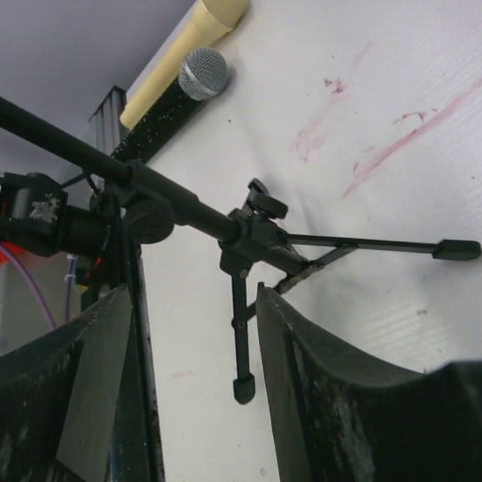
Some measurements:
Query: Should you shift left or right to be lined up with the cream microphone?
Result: right
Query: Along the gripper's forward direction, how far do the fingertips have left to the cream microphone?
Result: ~15in
